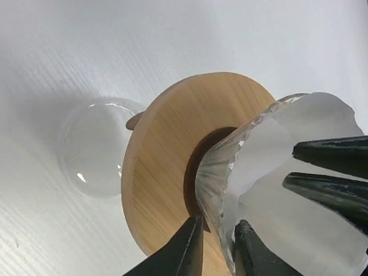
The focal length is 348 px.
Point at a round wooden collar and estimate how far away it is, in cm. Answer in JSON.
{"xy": [161, 163], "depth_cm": 16.8}
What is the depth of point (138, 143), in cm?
16.0
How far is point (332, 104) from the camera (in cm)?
15.2
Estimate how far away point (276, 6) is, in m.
0.403
